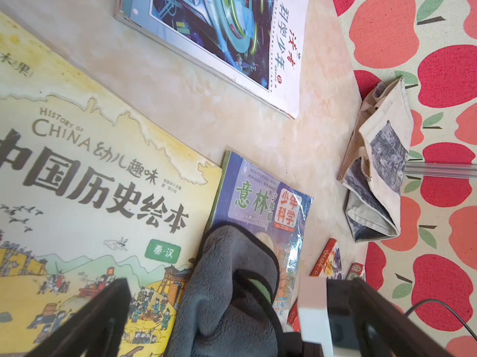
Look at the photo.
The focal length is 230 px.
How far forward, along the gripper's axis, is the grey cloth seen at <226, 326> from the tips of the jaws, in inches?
Roughly 1.9 in.
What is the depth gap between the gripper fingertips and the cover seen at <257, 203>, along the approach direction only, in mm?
169 mm or so.
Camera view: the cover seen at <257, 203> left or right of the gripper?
Hmm, right.
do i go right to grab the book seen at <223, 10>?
no
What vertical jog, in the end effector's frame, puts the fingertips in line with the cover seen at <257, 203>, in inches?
The gripper should go 3.4 in down.
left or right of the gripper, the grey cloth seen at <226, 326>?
Looks like left.
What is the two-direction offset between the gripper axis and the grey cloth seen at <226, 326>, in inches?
It's 0.4 in left and 4.5 in down.
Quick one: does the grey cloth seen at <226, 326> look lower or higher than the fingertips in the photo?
The grey cloth seen at <226, 326> is lower in the photo.
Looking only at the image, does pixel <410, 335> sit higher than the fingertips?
No.
